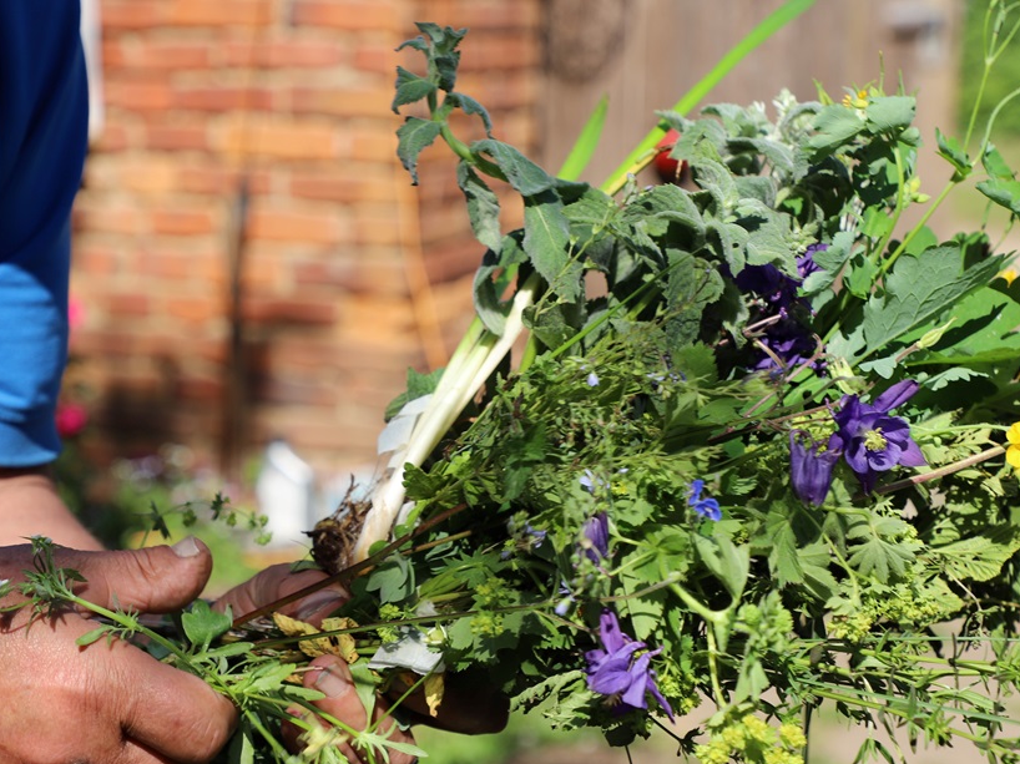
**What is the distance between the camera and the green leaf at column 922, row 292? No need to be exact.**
approximately 88 cm

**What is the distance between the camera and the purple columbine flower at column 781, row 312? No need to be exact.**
approximately 90 cm

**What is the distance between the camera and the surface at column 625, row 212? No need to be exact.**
approximately 89 cm

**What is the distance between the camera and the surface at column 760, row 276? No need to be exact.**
approximately 90 cm

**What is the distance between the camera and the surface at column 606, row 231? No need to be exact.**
approximately 89 cm

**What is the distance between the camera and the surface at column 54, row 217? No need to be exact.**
approximately 107 cm

